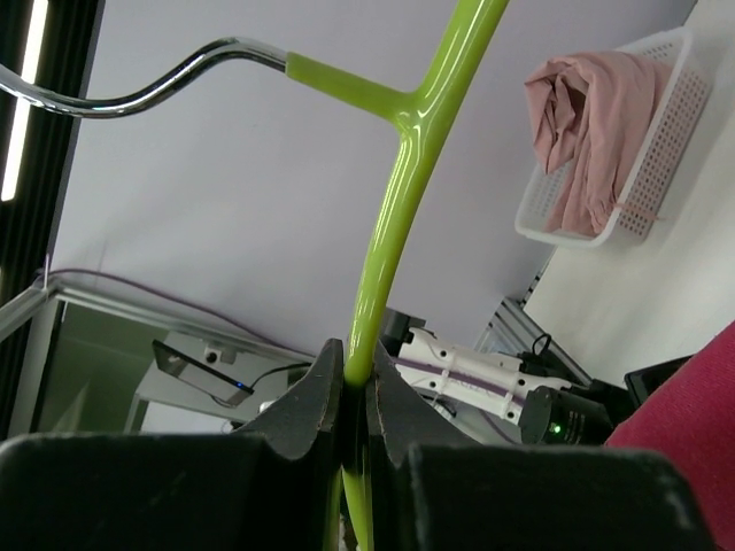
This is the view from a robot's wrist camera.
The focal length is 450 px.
please estimate depth for the point at <175, 170>
Tell me briefly.
84.5 cm from the camera.
Could you estimate how far the point at <317, 239> is from the camera? Answer in a sentence.
It's about 93.5 cm away.
Quick one: depth of the point at <379, 431>? Tell me briefly.
Approximately 7.4 cm.
how far between the point at <111, 403> and the point at <175, 170>
Tell me briefly.
~412.8 cm
